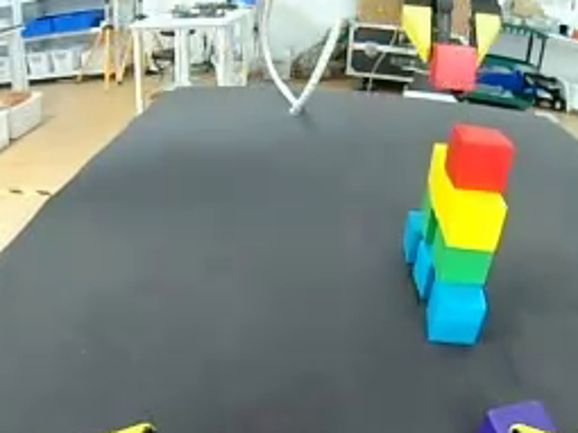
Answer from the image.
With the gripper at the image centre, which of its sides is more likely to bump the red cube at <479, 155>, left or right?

Right

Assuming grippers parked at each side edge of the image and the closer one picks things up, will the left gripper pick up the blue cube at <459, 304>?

No

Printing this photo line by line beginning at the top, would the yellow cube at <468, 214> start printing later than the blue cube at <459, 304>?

No

